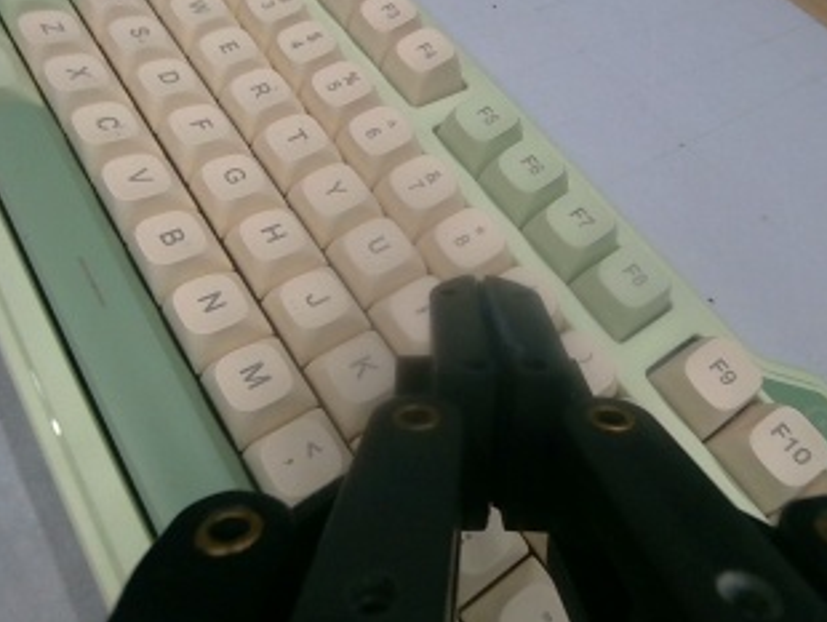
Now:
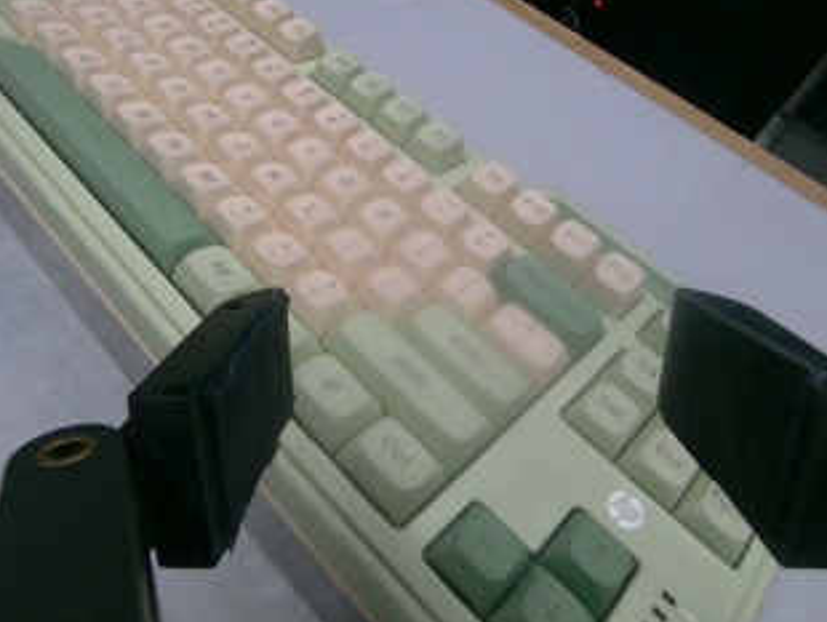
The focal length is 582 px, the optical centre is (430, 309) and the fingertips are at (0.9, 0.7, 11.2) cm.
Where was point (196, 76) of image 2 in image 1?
[264, 148]
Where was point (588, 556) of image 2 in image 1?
out of view
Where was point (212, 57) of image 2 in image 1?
[292, 109]
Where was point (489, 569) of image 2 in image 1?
out of view
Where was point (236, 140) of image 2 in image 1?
[310, 286]
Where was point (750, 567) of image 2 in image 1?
out of view
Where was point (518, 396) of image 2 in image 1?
out of view
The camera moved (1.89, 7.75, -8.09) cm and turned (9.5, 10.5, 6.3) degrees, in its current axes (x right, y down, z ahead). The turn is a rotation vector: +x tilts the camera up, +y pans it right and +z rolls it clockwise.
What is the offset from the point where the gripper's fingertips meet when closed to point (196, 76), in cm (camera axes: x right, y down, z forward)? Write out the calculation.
Match in image 1: (264, 148)
Lens distortion: small
With the camera's turn undone = (264, 148) rotated by (-9.5, -10.5, -6.3) degrees = (135, 266)
Disparity in y = 266 − 76 = 190 px
Pixels from centre = 266 − 309 = -43 px
Depth = (focal length × move down − pixels from centre × move ahead) ÷ disparity = (582 × 7.75 − (-43) × (-8.09)) ÷ 190 = (4510.5 − 347.87) ÷ 190 = 4162.63 ÷ 190 = 21.9 cm
Right of the camera ≈ -8.9 cm
Down from the camera ≈ -8.9 cm
Offset = (right, down, depth) − fingertips = (-8.9, -8.9, 21.9) − (0.9, 0.7, 11.2) = (-9.8, -9.6, 10.7) cm
Is that point where the fingertips would close? no
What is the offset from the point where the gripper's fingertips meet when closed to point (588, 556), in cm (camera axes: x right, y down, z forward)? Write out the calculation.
Match in image 1: out of view, so can't triangulate
Depth ≈ 13.2 cm
Right of the camera = (x − centre x) × depth ÷ focal length = (588 − 430) × 13.2 ÷ 582 = 3.6 cm
Down from the camera = (y − centre y) × depth ÷ focal length = (556 − 309) × 13.2 ÷ 582 = 5.6 cm
Offset = (right, down, depth) − fingertips = (3.6, 5.6, 13.2) − (0.9, 0.7, 11.2) = (2.7, 4.9, 2.0) cm
Is that point where the fingertips would close? no
